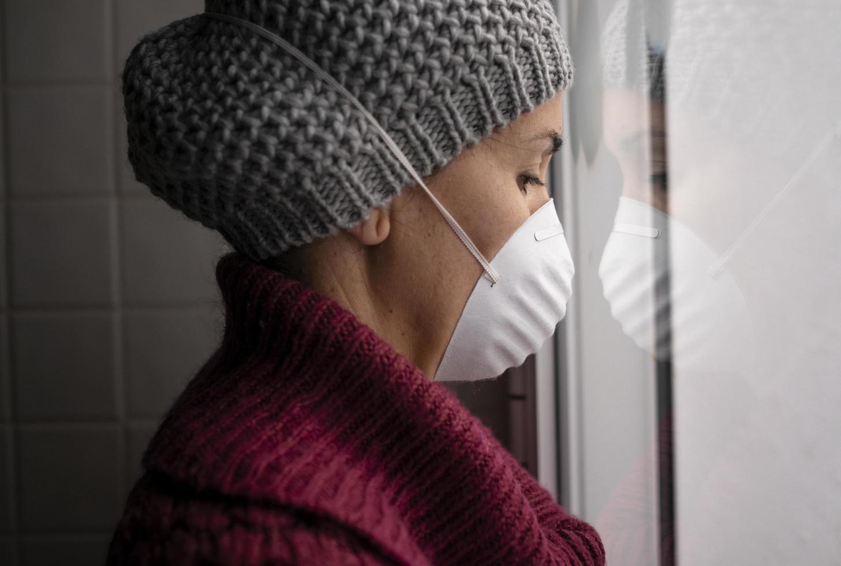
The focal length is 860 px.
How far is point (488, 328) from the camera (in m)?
0.56
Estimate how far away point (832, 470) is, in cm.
42.7
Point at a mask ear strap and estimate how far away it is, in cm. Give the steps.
Location: (373, 123)
Edge pixels: (215, 12), (497, 282)
Apparent span = √((497 − 215)² + (282 − 12)²) = 390 px
True span ≈ 23.0 cm
Depth = focal length × true span ÷ apparent span = 860 × 23.0 ÷ 390 = 50.7 cm
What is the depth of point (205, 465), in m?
0.44
